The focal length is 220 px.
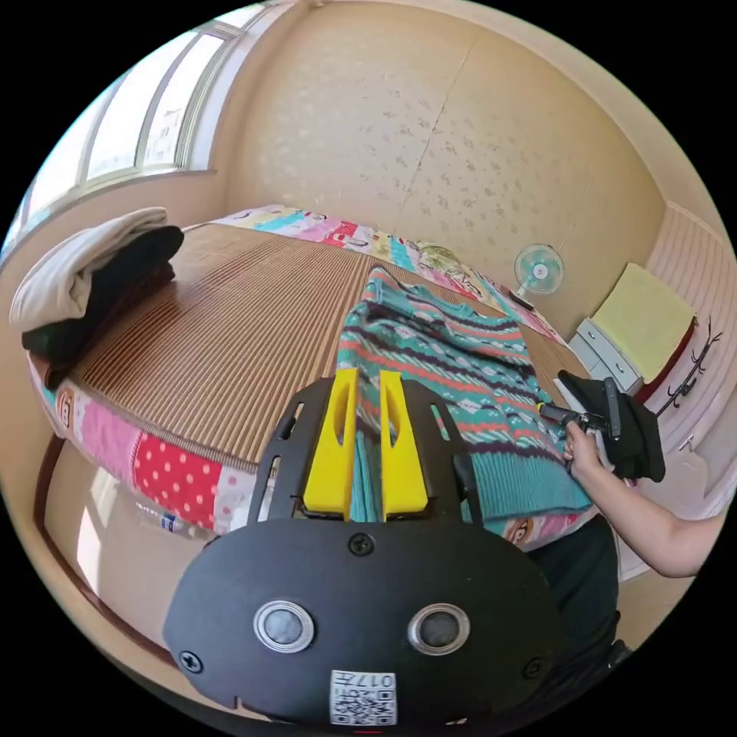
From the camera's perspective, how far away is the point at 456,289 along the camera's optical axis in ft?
3.731

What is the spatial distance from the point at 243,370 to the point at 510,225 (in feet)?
7.246

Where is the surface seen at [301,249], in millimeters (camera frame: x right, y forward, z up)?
(-301, 804, 547)

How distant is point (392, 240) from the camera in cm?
147.8

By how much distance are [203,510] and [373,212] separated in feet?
6.710

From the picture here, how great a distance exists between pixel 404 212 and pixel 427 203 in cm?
21.0

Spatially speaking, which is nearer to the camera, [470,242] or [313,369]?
[313,369]

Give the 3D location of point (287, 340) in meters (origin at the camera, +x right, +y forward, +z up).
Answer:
(-0.163, 0.398, 0.072)

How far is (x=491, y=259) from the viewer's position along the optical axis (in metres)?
1.623

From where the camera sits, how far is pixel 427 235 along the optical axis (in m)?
1.591

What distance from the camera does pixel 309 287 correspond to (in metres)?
0.576

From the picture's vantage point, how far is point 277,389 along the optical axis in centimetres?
31.4

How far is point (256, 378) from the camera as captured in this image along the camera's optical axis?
31.5cm

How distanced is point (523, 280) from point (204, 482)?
87.03 inches

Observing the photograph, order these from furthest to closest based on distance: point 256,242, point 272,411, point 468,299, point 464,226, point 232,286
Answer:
point 464,226 → point 468,299 → point 256,242 → point 232,286 → point 272,411

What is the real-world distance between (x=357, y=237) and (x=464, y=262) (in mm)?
1051

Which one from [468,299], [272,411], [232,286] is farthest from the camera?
[468,299]

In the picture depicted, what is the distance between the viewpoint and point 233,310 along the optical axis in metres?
0.414

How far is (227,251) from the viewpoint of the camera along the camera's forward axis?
0.630 metres

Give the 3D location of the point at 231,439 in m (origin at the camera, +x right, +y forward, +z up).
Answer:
(-0.179, 0.236, -0.079)

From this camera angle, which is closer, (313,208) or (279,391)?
(279,391)

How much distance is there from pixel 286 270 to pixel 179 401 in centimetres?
53.9

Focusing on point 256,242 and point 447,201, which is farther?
point 447,201
